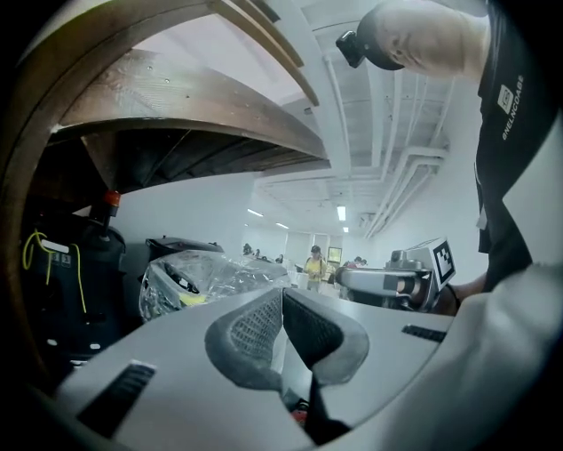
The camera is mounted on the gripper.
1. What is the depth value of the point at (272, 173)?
Around 2.38 m
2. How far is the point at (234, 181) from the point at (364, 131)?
Around 2.00 m
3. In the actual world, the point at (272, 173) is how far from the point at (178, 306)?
Around 2.40 m
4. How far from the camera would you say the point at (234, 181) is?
Around 2.13 m
